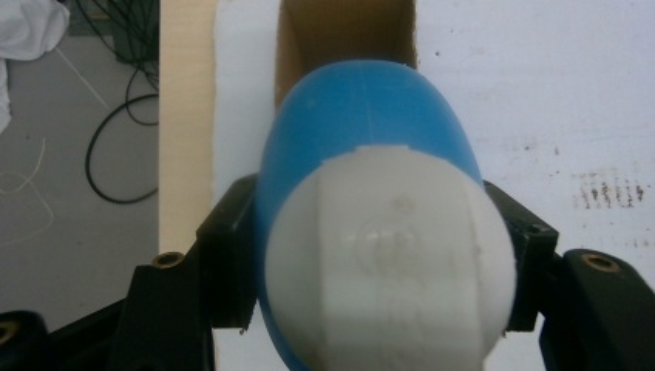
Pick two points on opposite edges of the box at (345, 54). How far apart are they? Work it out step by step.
Actual size ≈ 10.0 cm
Endpoints: (277, 54), (414, 54)
Apparent size = 414 - 277 = 137 px
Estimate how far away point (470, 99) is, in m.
0.39
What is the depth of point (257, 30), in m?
0.42
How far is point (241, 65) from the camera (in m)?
0.42
